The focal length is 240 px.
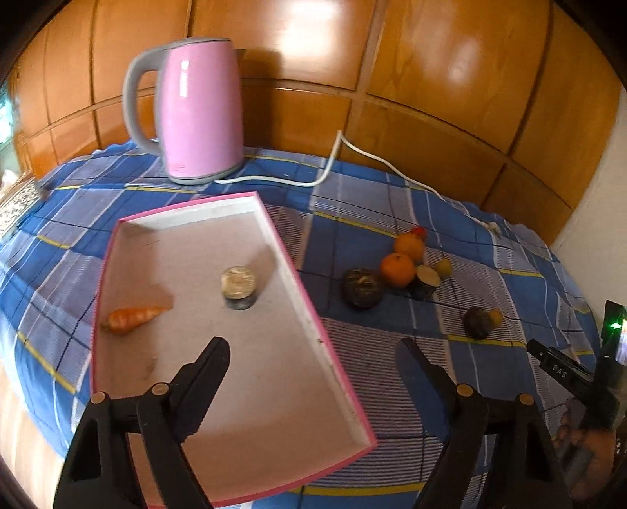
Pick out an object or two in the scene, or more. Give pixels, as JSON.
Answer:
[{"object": "pale floor", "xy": [14, 430]}, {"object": "grey handle", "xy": [133, 98]}]

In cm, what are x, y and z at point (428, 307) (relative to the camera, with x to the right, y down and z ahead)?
(13.4, 3.9, 25.1)

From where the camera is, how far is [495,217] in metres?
0.476

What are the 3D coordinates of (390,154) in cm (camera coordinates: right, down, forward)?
(16.7, -25.2, 44.6)

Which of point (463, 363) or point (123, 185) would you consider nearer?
point (463, 363)

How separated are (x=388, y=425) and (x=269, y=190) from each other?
330 millimetres

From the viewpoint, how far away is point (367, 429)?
0.129 m

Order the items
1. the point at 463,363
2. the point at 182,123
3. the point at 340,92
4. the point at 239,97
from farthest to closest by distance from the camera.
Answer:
the point at 340,92 > the point at 239,97 > the point at 182,123 > the point at 463,363

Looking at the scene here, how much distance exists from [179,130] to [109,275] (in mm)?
225

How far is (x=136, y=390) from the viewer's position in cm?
13.6

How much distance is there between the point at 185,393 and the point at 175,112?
1.159 ft

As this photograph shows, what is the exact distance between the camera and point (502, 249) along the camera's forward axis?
338mm

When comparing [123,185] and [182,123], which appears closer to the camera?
[182,123]

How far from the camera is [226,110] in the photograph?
0.916 feet

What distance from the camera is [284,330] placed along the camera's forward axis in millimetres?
198

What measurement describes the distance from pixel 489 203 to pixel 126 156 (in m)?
0.909

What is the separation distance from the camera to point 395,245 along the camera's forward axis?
0.290 meters

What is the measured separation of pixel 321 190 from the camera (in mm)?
367
